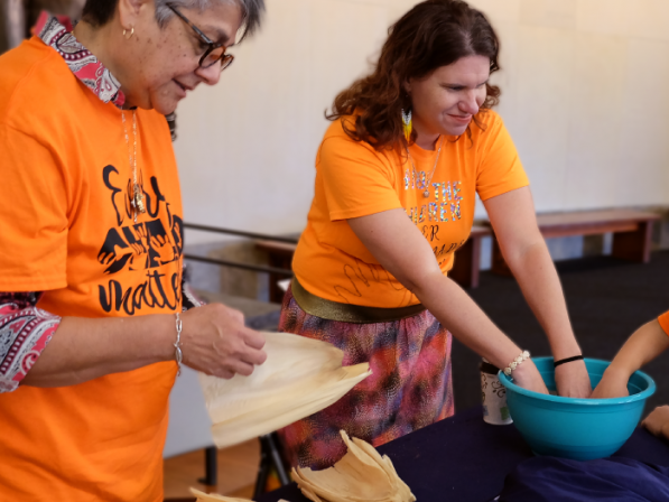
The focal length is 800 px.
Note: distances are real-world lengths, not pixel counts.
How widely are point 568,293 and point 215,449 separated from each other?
12.6ft

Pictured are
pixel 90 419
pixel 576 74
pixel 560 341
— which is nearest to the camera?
pixel 90 419

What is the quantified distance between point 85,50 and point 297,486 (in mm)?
698

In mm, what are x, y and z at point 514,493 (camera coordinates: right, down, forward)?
(240, 322, 1054)

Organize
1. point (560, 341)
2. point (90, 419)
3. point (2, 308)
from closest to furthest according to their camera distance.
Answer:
point (2, 308) < point (90, 419) < point (560, 341)

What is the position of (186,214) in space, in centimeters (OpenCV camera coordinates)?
(-88, -22, 483)

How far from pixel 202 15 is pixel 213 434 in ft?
1.88

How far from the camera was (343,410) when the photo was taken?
1695mm

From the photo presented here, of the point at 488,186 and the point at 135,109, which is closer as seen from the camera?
the point at 135,109

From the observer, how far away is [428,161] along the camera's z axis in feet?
5.45

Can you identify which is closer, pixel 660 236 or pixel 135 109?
pixel 135 109

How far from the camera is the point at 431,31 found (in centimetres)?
154

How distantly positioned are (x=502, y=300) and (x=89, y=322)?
4.90 metres

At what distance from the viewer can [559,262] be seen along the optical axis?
23.9 feet

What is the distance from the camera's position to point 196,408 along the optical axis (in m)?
2.63

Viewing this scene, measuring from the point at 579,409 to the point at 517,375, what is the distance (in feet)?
0.50

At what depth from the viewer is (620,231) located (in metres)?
7.47

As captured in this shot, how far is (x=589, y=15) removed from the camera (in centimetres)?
696

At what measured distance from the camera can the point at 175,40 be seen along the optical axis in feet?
3.52

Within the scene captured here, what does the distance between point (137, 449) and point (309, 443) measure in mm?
569

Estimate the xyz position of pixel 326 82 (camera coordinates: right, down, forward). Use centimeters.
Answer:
(-5, -112, 532)

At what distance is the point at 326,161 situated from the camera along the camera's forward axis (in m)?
1.58

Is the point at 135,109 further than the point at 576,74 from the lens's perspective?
No
